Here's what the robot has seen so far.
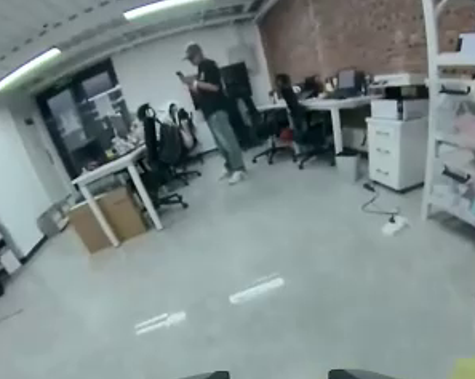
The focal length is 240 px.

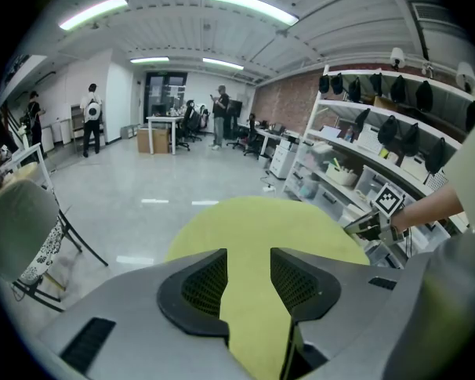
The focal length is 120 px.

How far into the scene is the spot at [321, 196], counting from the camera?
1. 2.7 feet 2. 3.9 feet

2

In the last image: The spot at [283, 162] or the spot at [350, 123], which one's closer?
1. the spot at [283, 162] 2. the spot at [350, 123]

2

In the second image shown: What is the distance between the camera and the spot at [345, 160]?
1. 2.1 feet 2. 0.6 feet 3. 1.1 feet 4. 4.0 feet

4

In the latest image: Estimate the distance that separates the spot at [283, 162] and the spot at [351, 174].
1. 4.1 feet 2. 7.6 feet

1

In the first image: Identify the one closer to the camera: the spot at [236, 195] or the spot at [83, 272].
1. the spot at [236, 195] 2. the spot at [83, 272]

2

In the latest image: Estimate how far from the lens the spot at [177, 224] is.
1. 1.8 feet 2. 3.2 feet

2

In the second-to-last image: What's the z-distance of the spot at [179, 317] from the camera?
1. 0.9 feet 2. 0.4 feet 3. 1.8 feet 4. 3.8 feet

4

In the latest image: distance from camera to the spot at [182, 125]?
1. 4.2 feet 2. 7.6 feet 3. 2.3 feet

2

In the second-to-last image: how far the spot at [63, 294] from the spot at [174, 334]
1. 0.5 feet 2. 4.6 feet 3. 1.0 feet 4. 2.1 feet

2

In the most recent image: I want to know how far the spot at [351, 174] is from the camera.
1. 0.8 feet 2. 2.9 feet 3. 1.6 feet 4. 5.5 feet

2

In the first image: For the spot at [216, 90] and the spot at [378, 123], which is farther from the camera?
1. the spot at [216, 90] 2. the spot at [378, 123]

1

